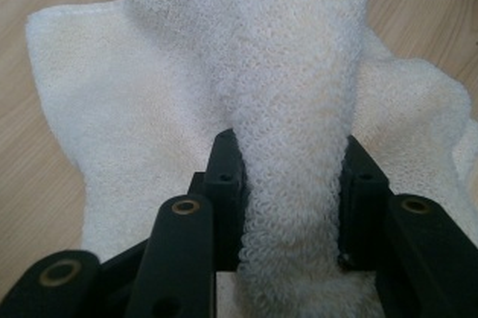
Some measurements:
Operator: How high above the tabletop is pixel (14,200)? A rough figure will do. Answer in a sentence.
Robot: Relative to the tabletop, the height of pixel (14,200) is 0 cm.
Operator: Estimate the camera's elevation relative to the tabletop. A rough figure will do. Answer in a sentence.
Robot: The camera is 20 cm above the tabletop.
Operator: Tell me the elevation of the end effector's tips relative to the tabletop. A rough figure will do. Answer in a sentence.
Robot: The tool tip's height over the tabletop is 9 cm.
